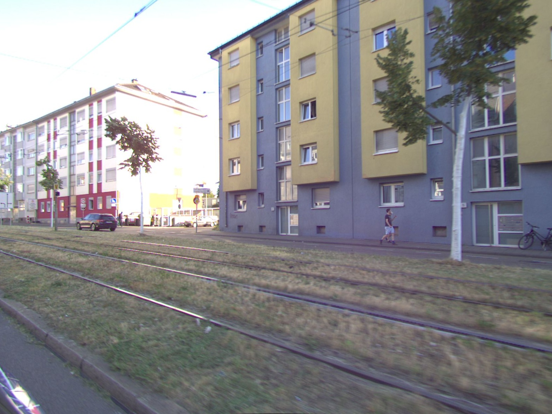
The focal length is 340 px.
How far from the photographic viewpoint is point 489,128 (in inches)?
625

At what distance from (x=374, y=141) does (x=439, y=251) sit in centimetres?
668

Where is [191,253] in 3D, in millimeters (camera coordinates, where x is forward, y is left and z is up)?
(11080, 2694, -1454)

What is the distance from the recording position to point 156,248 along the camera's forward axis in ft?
41.3

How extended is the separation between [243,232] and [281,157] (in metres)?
6.50

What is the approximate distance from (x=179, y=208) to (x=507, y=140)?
34.1 m

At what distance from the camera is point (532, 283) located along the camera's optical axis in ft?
22.7

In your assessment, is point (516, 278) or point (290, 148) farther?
point (290, 148)

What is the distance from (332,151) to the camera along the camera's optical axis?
2063cm

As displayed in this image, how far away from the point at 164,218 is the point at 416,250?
33089mm

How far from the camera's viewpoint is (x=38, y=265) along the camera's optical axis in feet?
27.8

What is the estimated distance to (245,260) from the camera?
9563 millimetres

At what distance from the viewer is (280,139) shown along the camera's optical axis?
81.0 feet

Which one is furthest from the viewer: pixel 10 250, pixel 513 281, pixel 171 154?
pixel 171 154

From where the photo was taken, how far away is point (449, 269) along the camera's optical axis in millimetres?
8590

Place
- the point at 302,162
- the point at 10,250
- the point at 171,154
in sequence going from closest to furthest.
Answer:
1. the point at 10,250
2. the point at 302,162
3. the point at 171,154

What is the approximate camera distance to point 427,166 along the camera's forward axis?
17.4 m

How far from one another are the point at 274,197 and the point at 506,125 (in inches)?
563

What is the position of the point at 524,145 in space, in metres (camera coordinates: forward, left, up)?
(14.23, -10.30, 2.48)

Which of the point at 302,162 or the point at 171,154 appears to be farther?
the point at 171,154

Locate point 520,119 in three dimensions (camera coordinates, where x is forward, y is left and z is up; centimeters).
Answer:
(1432, -1022, 355)

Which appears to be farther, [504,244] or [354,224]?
[354,224]

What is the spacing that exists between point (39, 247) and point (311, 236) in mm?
14580
